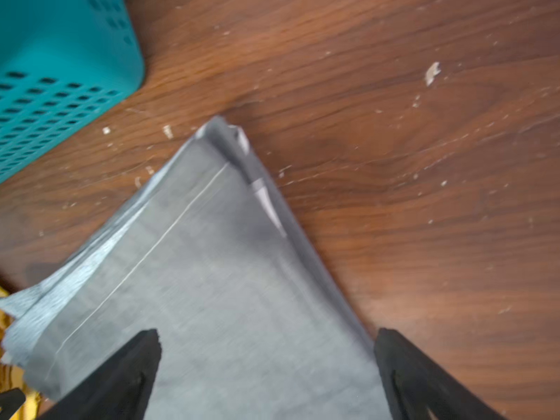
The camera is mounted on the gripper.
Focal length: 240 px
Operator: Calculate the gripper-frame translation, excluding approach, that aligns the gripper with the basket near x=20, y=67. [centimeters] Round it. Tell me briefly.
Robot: Shift it 10 centimeters to the left and 9 centimeters up.
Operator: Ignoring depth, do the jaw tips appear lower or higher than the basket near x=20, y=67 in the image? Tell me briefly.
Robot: In the image, the jaw tips appear lower than the basket near x=20, y=67.
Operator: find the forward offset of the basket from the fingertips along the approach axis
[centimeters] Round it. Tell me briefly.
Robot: 5 centimeters more.
